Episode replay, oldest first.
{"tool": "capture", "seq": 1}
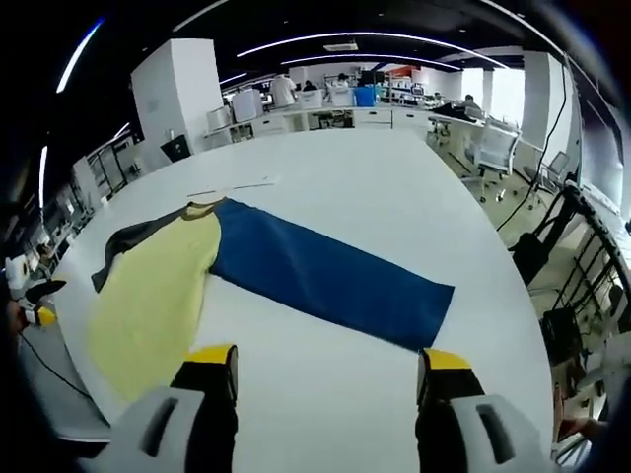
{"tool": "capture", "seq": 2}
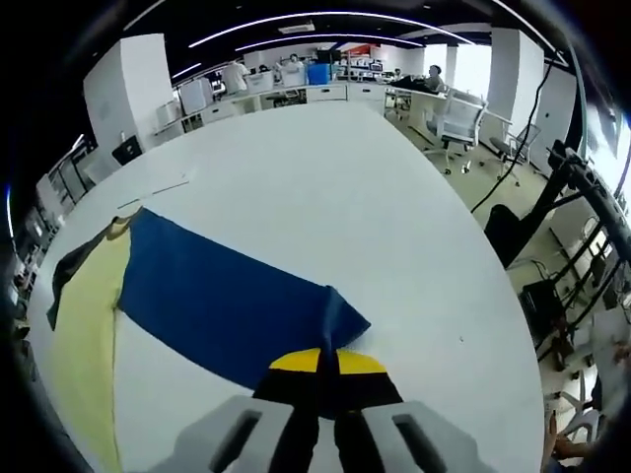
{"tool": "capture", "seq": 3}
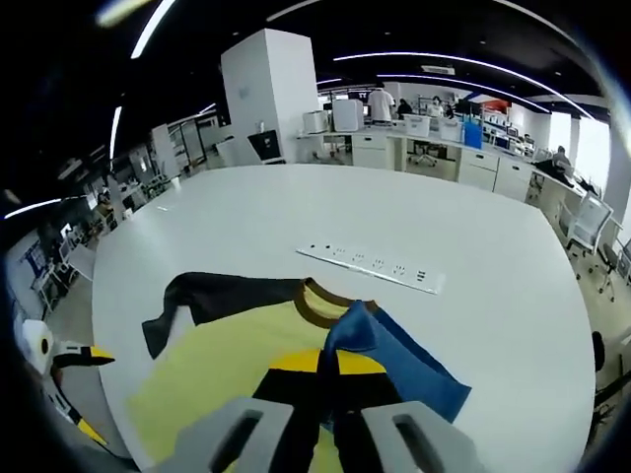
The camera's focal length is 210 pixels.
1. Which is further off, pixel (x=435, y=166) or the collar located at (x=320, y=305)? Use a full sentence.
Between the collar located at (x=320, y=305) and pixel (x=435, y=166), the one that lies farther from the camera is pixel (x=435, y=166).
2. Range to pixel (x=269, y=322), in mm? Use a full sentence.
The estimated depth of pixel (x=269, y=322) from the camera is 307 millimeters.
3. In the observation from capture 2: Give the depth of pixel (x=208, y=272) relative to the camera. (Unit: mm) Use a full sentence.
Measured from the camera, pixel (x=208, y=272) is 190 millimeters away.
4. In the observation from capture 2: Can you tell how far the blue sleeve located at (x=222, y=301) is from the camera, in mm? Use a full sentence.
The range from the camera to the blue sleeve located at (x=222, y=301) is 170 millimeters.
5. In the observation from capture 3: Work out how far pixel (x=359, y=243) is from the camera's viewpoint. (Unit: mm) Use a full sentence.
The depth of pixel (x=359, y=243) is 444 millimeters.
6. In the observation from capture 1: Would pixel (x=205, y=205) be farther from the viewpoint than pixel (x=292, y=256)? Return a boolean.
True
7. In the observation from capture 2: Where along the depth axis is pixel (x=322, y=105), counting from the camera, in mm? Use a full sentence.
The camera is separated from pixel (x=322, y=105) by 667 millimeters.
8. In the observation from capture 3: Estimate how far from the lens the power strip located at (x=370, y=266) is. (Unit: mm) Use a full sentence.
Seen from the camera, the power strip located at (x=370, y=266) lies at a depth of 384 millimeters.
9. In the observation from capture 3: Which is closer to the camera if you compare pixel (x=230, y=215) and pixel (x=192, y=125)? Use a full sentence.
Of pixel (x=230, y=215) and pixel (x=192, y=125), nearest the camera position is pixel (x=230, y=215).
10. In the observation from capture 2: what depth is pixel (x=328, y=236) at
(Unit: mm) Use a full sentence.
The camera sees pixel (x=328, y=236) at a depth of 215 millimeters.
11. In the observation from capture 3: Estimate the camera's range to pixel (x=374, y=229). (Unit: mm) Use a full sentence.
The camera sees pixel (x=374, y=229) at a depth of 481 millimeters.
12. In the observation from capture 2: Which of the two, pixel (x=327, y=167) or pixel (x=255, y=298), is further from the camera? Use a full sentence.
Between pixel (x=327, y=167) and pixel (x=255, y=298), the one lying at greater depth is pixel (x=327, y=167).
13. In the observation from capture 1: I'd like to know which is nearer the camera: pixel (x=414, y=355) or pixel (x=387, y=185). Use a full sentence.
When pixel (x=414, y=355) and pixel (x=387, y=185) are compared by distance to the camera, the closer is pixel (x=414, y=355).
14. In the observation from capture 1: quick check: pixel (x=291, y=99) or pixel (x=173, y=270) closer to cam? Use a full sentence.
Of pixel (x=291, y=99) and pixel (x=173, y=270), the camera is closer to pixel (x=173, y=270).
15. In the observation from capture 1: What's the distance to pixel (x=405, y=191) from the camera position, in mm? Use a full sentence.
The scene depth at pixel (x=405, y=191) is 382 millimeters.
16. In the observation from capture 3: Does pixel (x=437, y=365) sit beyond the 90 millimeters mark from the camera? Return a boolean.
True
